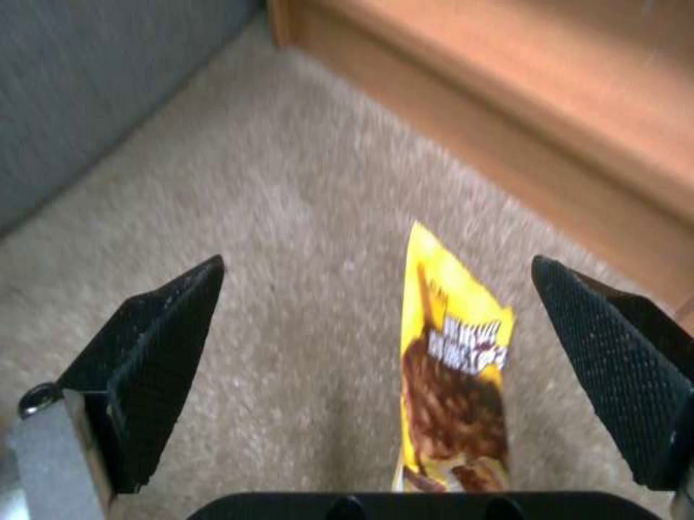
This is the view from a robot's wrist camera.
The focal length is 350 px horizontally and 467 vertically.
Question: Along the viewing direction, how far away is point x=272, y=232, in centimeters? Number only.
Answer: 27.1

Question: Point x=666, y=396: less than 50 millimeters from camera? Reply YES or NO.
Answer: NO

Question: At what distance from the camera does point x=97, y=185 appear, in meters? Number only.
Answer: 0.291

